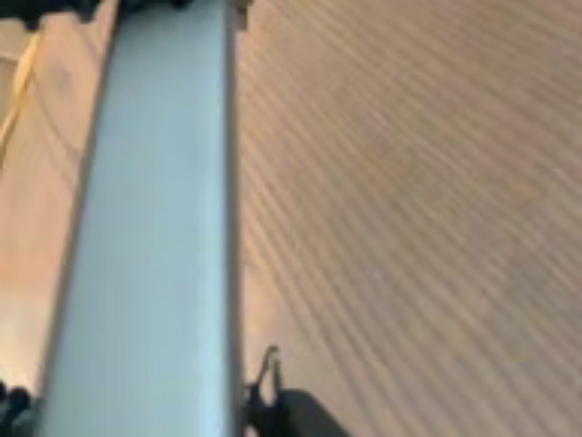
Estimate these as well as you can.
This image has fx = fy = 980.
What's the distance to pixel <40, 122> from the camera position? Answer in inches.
27.6 in
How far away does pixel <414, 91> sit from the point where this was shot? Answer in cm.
32.3 cm
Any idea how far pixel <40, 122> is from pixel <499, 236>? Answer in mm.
488 mm
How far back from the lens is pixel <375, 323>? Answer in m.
0.320 m
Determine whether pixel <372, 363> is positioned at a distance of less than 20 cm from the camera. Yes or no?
no
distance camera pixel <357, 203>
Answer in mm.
341 mm
